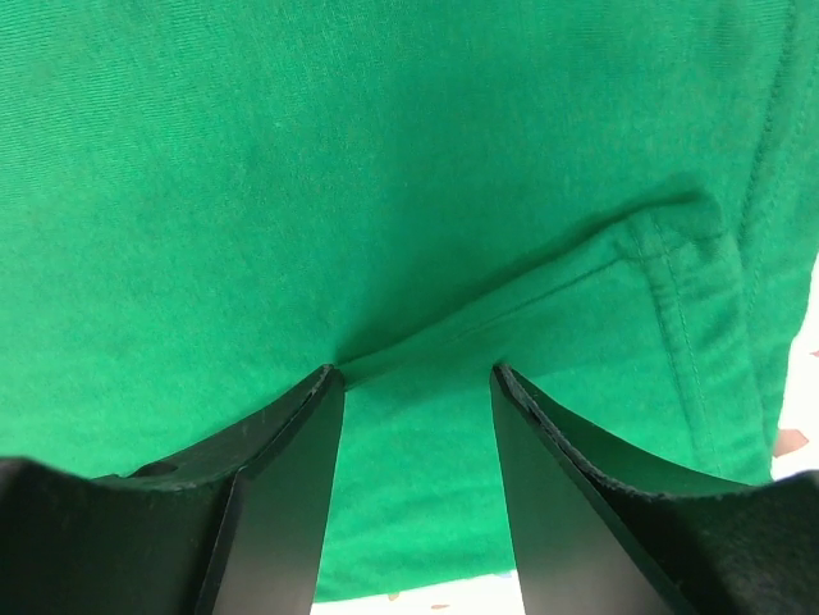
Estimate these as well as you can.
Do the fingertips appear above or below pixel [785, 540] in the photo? above
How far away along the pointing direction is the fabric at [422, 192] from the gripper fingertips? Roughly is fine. around 2 centimeters
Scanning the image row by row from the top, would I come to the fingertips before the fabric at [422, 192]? no
